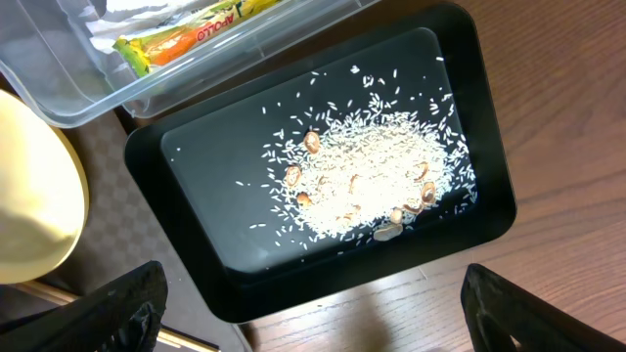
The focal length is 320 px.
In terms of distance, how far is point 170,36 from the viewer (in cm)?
23.1

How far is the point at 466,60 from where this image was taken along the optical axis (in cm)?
23.1

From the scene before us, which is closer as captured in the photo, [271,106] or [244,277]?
[271,106]

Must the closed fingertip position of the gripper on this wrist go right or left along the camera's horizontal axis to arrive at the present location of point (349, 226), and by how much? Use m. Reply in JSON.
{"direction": "right", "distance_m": 0.037}

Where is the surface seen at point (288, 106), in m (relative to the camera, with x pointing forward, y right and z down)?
(0.265, -0.018, -0.057)

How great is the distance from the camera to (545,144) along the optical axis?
27.5 cm

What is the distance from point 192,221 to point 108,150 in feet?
0.314

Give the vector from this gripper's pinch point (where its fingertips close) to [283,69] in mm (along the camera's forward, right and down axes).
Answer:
(154, -21, -117)

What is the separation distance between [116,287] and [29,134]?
11.17 inches

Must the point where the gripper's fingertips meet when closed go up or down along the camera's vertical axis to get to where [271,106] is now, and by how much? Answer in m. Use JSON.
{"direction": "up", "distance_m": 0.092}

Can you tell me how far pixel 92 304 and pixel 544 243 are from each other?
36.3 cm

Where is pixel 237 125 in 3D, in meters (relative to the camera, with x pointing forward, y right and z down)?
(0.270, -0.062, -0.042)

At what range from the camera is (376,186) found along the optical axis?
28.2 cm

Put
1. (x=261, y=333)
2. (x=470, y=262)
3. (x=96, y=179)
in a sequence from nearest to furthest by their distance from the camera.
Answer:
(x=96, y=179), (x=470, y=262), (x=261, y=333)

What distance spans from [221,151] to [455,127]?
20.2 centimetres

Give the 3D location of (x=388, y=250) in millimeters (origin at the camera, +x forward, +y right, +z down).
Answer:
(292, 72, 70)

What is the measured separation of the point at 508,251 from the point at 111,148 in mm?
380

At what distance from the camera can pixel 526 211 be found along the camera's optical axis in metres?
0.294

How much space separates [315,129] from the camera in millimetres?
270

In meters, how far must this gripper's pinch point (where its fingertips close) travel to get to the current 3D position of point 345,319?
0.264

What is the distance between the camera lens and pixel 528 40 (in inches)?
9.91

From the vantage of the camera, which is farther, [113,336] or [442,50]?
[442,50]

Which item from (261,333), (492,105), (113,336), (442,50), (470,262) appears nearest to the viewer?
(113,336)

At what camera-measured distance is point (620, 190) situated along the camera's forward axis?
0.941 ft

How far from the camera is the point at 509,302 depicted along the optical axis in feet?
0.240

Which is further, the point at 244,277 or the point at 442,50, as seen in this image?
the point at 244,277

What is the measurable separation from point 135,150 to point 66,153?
0.062m
